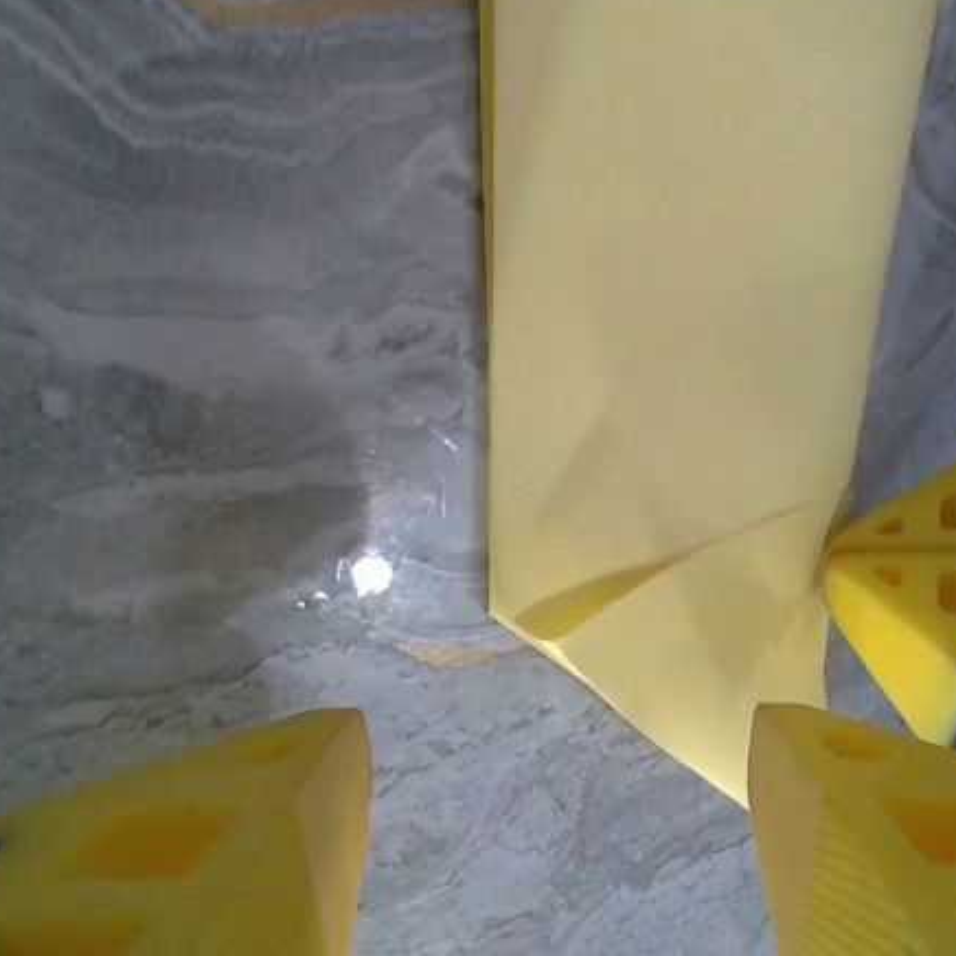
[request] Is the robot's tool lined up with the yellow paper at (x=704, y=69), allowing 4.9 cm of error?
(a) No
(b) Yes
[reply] (a) No
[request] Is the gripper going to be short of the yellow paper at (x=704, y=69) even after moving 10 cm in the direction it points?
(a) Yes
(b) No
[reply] (b) No
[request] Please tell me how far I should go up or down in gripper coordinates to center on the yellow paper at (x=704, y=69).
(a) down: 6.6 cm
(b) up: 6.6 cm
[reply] (b) up: 6.6 cm
